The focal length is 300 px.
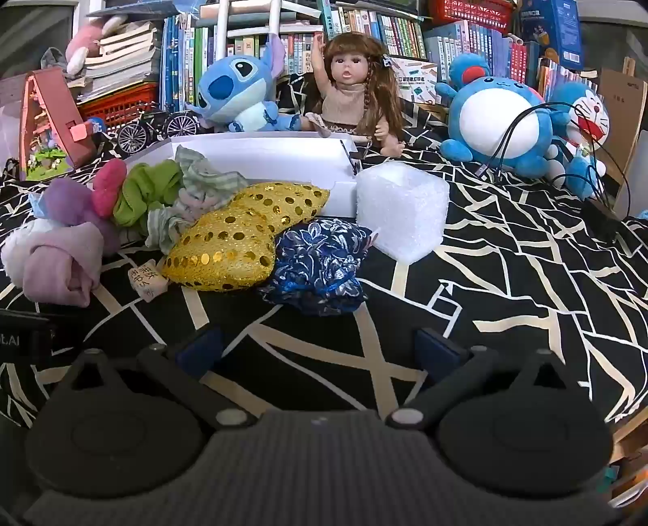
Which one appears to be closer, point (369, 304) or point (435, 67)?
point (369, 304)

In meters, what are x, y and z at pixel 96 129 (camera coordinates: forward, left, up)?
(0.516, 0.525, 0.306)

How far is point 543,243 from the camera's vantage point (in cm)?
25.4

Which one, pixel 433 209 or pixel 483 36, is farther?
pixel 483 36

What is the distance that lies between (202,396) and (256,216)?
126mm

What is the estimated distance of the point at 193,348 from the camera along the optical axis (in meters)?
0.106

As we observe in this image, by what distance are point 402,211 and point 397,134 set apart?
347 millimetres

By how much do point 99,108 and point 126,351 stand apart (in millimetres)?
673

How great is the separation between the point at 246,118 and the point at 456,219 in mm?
401

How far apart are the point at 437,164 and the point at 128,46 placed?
2.288 ft

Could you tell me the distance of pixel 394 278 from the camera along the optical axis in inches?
8.07

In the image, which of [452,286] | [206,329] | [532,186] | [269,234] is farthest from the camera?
[532,186]

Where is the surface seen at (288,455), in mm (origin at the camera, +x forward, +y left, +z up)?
(49, 6, -38)

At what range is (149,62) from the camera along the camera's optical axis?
0.460 m

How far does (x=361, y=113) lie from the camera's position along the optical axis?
1.635ft

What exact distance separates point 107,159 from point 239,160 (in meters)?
0.342

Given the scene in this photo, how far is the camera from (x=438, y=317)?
172 mm

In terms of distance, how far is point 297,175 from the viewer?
13.89 inches

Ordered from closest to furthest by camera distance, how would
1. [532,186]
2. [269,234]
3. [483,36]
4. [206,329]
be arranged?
[206,329] < [269,234] < [532,186] < [483,36]

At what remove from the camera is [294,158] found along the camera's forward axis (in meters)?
0.414

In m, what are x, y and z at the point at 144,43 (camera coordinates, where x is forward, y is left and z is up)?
(0.436, 0.374, 0.459)

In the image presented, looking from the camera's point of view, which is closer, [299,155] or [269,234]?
[269,234]

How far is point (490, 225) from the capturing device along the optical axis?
28.1cm
